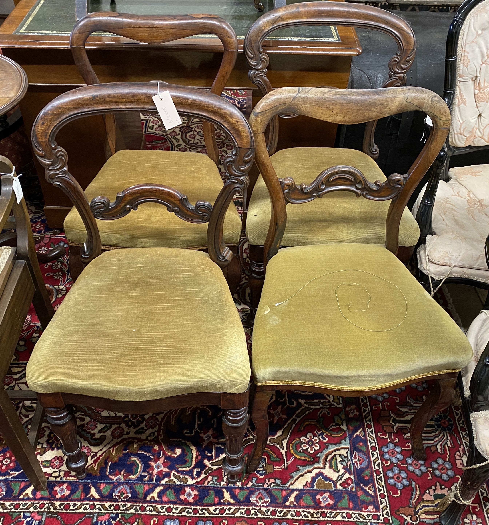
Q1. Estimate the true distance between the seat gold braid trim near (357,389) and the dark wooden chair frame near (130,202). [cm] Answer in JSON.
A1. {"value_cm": 64.9}

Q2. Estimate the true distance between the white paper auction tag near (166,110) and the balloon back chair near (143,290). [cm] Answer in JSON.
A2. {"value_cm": 40.3}

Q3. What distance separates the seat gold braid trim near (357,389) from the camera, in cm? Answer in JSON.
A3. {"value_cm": 155.3}

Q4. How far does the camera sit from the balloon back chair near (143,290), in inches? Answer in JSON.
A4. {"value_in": 63.9}

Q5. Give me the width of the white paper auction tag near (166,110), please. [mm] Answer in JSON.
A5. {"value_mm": 36}

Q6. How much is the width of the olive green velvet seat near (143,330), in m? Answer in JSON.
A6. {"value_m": 0.430}

